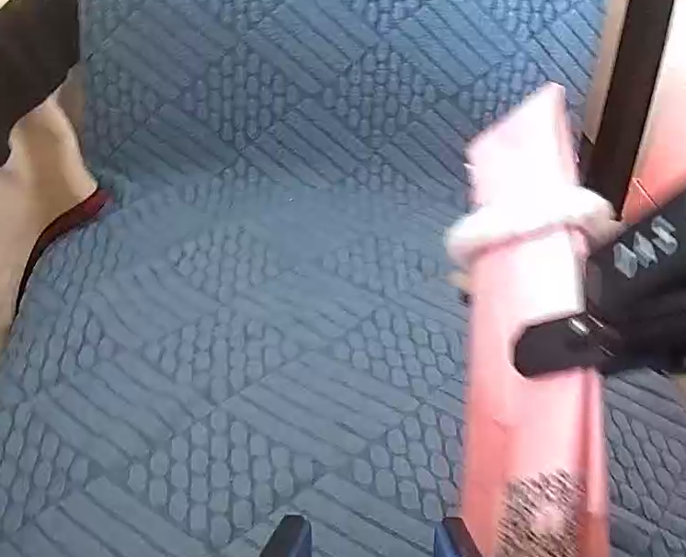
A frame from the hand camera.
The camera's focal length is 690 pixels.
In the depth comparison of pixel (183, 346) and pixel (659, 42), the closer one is pixel (183, 346).
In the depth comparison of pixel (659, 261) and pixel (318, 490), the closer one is pixel (659, 261).
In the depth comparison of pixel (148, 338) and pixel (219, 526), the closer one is pixel (219, 526).
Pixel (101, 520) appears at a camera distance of 25.7 centimetres.
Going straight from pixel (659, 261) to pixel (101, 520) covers 22.4 centimetres.
